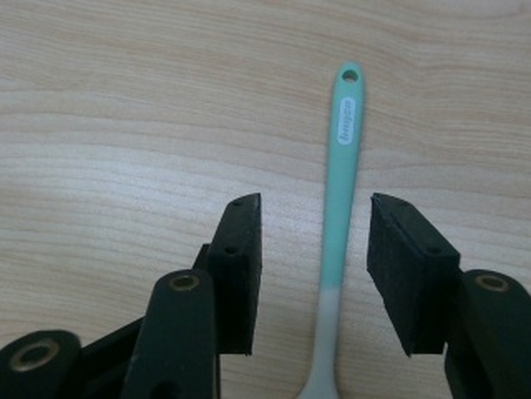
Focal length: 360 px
I'm about to grab the mint-green handle. How wide is it?
1.3 centimeters
Length of the mint-green handle?
10.9 centimeters
Estimate the camera's range to the mint-green handle.
17.5 centimeters
